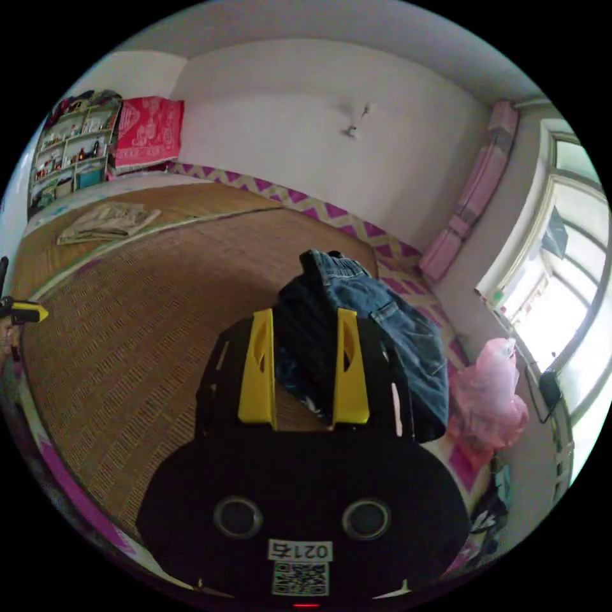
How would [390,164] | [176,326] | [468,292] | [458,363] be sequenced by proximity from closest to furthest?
[176,326]
[458,363]
[468,292]
[390,164]

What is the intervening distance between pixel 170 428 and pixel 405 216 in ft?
6.875

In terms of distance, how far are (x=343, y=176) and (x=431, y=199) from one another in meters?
0.910

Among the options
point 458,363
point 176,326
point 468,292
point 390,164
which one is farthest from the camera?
point 390,164

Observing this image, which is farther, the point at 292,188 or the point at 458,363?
the point at 292,188

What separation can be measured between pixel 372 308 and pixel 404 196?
165.4 centimetres

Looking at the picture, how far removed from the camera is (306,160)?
4.779ft

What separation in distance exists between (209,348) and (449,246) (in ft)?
5.741

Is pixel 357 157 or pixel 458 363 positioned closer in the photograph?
pixel 458 363

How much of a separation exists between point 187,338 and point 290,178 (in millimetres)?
1900

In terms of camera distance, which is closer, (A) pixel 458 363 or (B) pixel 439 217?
(A) pixel 458 363

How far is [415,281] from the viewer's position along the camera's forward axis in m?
1.383

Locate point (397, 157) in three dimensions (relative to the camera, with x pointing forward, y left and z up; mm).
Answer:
(1229, -864, 1465)

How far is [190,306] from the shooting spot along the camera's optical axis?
412 millimetres

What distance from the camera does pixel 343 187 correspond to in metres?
1.521

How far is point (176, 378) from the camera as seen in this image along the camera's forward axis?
27.6 centimetres

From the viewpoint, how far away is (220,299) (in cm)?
47.1

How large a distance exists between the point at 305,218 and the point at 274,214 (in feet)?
1.157

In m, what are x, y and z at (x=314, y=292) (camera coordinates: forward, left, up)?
(0.382, -0.015, 0.038)

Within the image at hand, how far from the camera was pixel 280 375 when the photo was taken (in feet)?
1.151

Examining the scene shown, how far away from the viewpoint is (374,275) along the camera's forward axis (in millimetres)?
1072

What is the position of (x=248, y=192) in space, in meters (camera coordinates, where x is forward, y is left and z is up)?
(1.637, 0.634, 1.270)

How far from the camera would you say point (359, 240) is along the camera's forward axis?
166.4 cm
